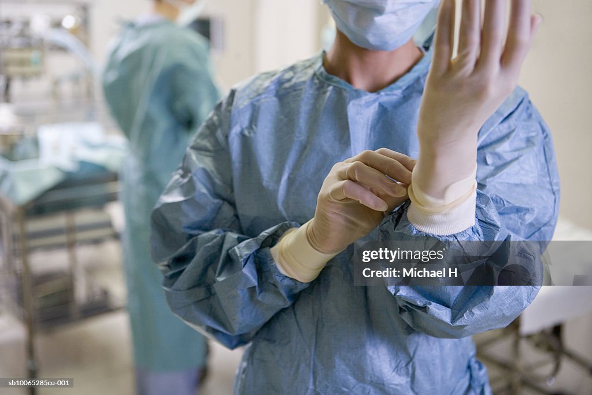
- How wide is the latex glove at 358,198, so I know how far to open the claw?
[A] 0.19 metres
[B] 0.10 metres
[C] 0.37 metres
[D] 0.05 metres
- [B] 0.10 metres
- how wide would u say the white gown cuff at 299,255 is
[A] 0.12 metres
[B] 0.06 metres
[C] 0.03 metres
- [B] 0.06 metres
- What is the real-world size of the blue surgical gown at 156,148 at its longest?
[A] 3.56 metres
[B] 0.54 metres
[C] 1.90 metres
[D] 1.01 metres
- [D] 1.01 metres
- At what distance from the camera does the latex glove at 358,198 appear?
[A] 1.22 metres
[B] 1.87 metres
[C] 2.86 metres
- [A] 1.22 metres
